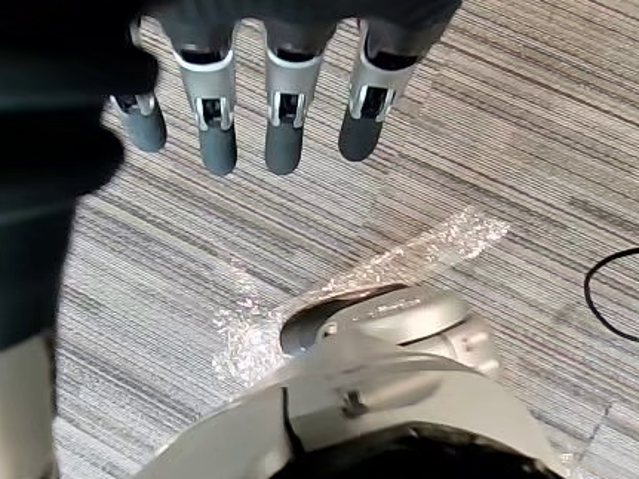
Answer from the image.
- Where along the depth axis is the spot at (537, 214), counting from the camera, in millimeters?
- 584 millimeters
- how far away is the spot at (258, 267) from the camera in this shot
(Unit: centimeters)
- 59.7 centimeters
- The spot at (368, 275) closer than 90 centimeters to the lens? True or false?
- true
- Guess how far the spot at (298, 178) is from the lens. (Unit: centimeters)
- 59.2 centimeters
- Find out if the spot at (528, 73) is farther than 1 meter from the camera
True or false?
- false
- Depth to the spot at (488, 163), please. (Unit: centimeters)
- 58.4 centimeters
